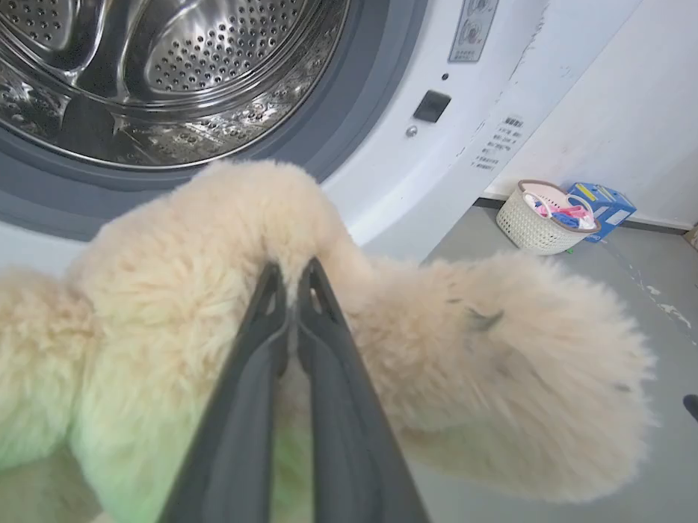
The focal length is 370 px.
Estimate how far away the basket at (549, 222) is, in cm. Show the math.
True size ≈ 26.7 cm
Edge pixels: (509, 196), (578, 241)
Size in the image = sqrt((578 - 509)^2 + (241 - 196)^2) = 82 px
Depth = focal length * true size / size in the image = 370 * 26.7 / 82 = 120.5 cm
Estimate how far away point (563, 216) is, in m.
1.198
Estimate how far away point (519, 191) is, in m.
1.241
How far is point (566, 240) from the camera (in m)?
1.183
